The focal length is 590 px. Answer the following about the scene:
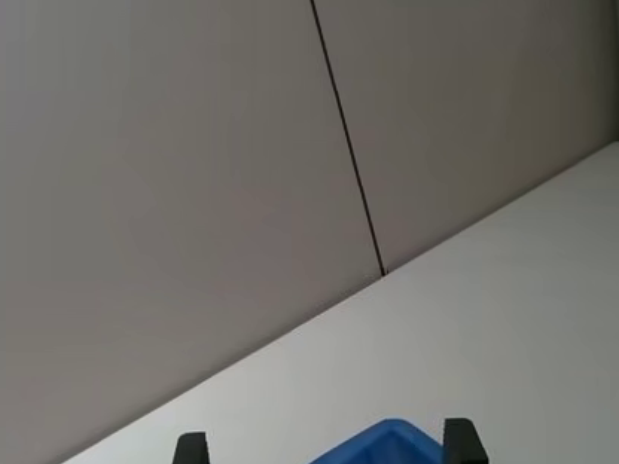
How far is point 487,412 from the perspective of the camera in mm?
406

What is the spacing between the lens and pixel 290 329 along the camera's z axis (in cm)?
58.5

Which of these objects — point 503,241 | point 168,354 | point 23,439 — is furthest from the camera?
point 503,241

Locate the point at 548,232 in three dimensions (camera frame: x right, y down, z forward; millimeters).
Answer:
(255, 1, 631)

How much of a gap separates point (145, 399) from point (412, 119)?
38.7 centimetres

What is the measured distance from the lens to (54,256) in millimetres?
450

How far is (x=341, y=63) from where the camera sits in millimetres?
570

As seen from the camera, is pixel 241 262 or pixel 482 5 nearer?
pixel 241 262

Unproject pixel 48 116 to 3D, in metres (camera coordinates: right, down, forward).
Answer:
(-0.196, -0.087, 0.436)

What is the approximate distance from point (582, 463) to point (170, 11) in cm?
43.9

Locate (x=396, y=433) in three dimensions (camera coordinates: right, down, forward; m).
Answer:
(0.046, 0.108, 0.311)

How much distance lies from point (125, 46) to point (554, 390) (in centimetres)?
41.0

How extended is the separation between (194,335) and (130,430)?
9.7 centimetres

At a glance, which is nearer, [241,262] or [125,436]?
[125,436]

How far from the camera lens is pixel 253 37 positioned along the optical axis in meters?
0.518

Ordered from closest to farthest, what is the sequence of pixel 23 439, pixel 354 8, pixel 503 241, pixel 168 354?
pixel 23 439 → pixel 168 354 → pixel 354 8 → pixel 503 241

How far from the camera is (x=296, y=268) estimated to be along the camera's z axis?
578 millimetres

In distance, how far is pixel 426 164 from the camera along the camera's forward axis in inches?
25.54

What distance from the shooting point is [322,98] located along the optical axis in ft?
1.854

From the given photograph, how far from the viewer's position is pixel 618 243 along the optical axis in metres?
0.574

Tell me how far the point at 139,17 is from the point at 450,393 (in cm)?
37.6

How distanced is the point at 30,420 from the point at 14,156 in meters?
0.208
